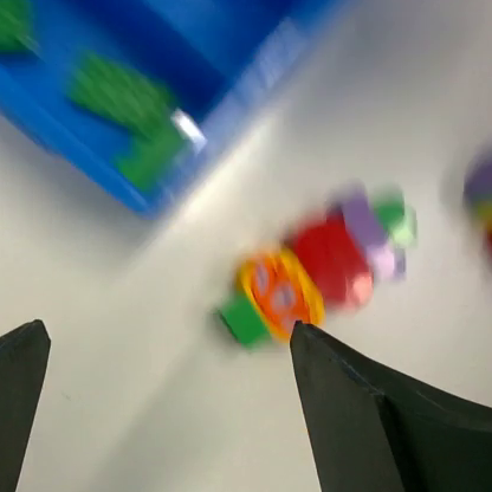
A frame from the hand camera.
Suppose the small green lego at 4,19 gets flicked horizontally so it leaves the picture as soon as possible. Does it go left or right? Left
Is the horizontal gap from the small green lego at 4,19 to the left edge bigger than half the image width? No
